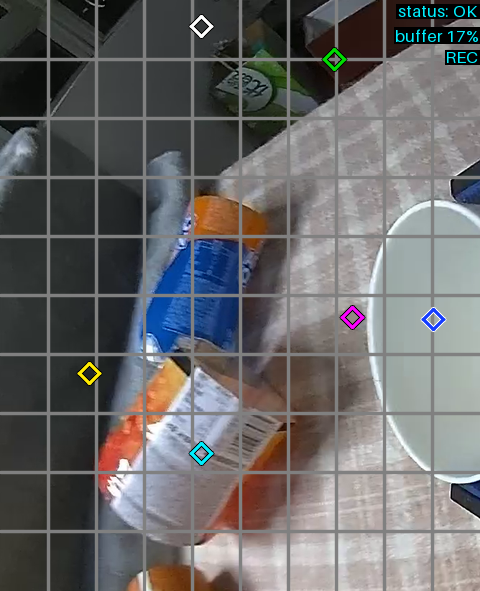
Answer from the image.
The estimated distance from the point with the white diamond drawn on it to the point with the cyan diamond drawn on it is 802 millimetres.
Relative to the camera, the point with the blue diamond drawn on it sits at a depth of 130 millimetres.
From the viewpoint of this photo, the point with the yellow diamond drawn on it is 348 millimetres away.
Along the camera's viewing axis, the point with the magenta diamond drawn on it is 245 millimetres out.
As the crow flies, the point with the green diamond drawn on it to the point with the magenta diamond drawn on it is 561 millimetres.
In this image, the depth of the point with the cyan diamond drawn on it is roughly 199 millimetres.
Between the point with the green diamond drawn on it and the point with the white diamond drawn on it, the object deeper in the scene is the point with the white diamond drawn on it.
